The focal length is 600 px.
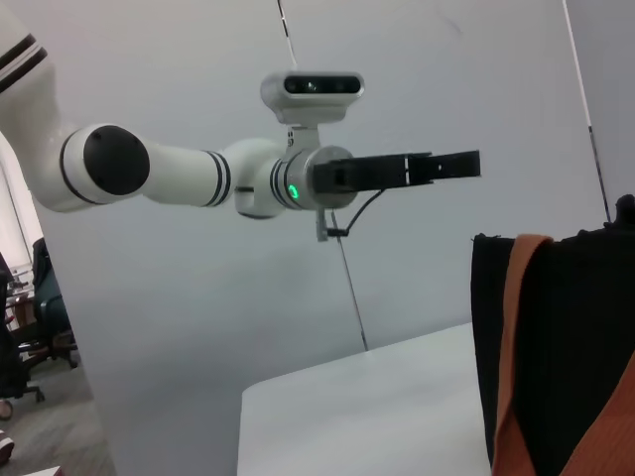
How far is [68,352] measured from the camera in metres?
4.363

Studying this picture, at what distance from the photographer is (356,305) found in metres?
0.864

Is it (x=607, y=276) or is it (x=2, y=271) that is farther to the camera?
(x=2, y=271)

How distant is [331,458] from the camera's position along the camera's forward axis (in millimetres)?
566

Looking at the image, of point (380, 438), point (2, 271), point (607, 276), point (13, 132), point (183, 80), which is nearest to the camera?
point (607, 276)

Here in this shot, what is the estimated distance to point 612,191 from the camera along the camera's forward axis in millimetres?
869

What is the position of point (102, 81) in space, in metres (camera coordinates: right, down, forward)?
(-0.288, -0.205, 0.787)

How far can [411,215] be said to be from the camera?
33.85 inches

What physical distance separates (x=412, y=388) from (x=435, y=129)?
369mm

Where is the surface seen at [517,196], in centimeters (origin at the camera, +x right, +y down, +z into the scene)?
(28.0, -6.2, 87.6)

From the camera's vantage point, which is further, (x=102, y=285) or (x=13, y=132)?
(x=102, y=285)

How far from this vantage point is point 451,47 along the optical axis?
0.843 metres

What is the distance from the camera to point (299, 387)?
785 mm

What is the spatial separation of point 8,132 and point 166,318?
15.88 inches

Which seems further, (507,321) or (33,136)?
(33,136)

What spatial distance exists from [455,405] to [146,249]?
1.504 ft

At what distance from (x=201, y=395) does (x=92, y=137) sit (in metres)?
0.472

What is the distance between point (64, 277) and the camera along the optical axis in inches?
32.06

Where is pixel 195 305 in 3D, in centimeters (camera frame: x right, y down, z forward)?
(-17.9, 9.3, 83.8)

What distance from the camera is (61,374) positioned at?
4415mm

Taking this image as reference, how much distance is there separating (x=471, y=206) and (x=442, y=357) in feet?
0.767

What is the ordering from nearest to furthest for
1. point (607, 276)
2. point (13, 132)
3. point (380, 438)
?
1. point (607, 276)
2. point (13, 132)
3. point (380, 438)

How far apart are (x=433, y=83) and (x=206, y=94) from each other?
31.2 centimetres
